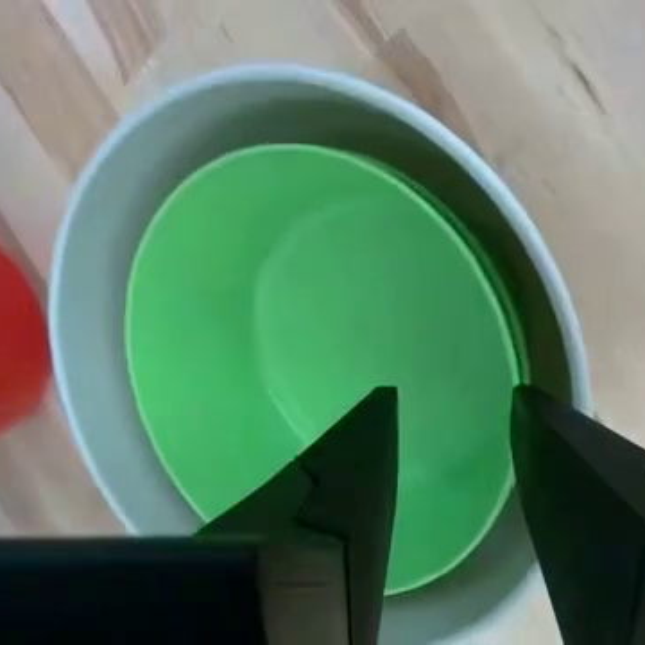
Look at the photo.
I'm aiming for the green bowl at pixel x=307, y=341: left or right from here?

left

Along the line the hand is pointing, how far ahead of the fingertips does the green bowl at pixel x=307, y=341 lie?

8.2 centimeters

